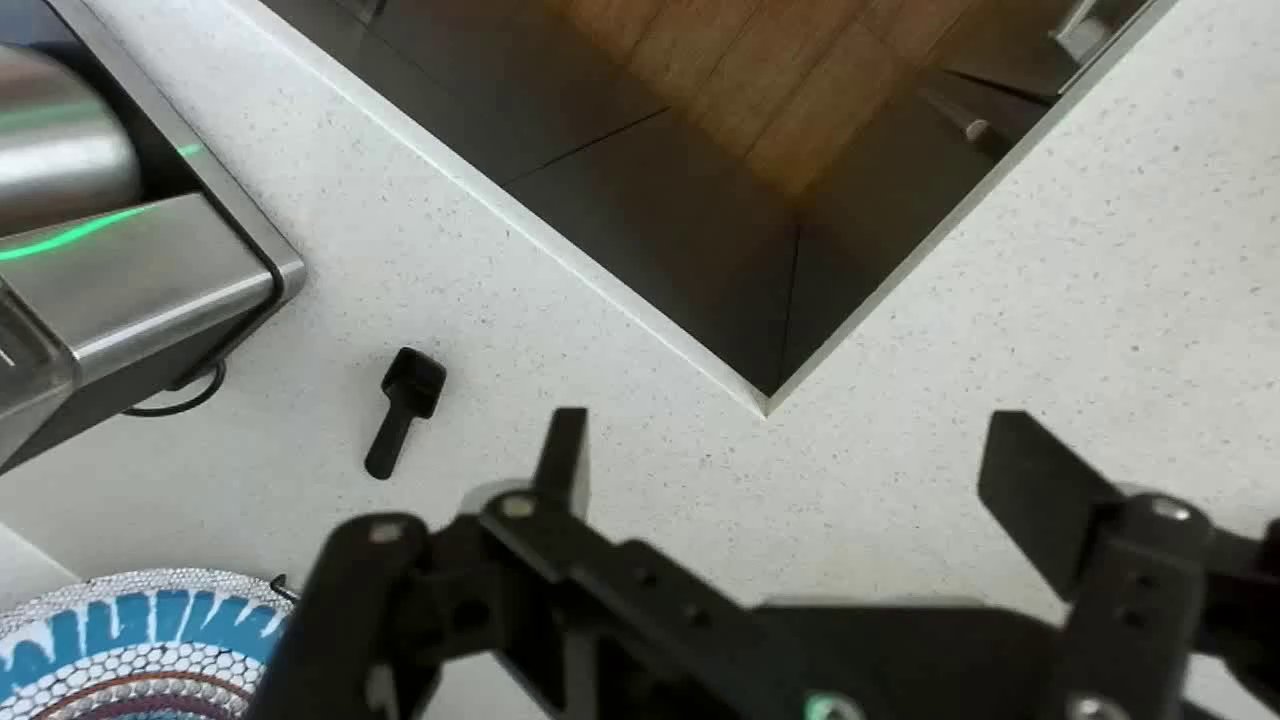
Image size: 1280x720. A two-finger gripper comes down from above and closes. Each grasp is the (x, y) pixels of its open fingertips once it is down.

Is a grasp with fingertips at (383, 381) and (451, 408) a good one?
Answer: Yes

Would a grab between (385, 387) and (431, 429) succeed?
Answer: Yes

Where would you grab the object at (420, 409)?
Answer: [[375, 396], [463, 419]]

